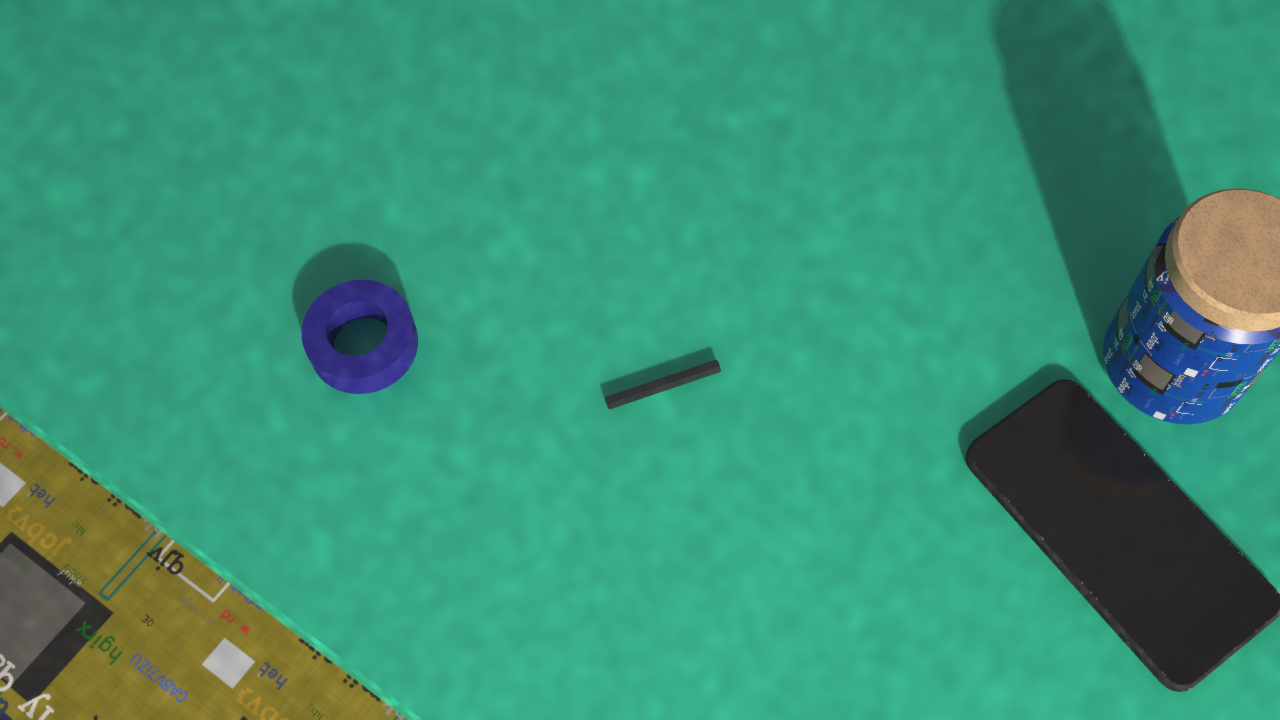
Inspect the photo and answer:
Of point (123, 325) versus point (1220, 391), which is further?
point (123, 325)

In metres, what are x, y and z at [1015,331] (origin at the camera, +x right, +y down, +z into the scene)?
(0.198, -0.015, 0.772)

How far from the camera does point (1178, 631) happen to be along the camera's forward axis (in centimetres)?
69.1

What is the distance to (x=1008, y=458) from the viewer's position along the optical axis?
0.731 metres

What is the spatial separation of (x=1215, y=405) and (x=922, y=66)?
0.260 m

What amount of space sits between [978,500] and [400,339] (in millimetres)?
304

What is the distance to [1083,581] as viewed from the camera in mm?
703

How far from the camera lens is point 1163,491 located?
0.722 meters

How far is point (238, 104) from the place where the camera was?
847mm

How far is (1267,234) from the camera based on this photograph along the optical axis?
661 millimetres

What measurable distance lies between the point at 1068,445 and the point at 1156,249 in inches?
4.36

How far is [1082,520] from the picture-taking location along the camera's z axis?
71.6cm

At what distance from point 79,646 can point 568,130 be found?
1.006 metres

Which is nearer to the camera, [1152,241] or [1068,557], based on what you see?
[1068,557]

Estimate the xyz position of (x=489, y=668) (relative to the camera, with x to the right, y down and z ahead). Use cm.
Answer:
(-7.2, 14.7, 69.9)

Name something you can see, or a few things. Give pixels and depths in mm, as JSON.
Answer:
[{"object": "jar", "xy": [1201, 310], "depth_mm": 656}]

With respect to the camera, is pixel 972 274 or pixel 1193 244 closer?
pixel 1193 244

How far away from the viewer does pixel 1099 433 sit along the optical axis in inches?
28.99
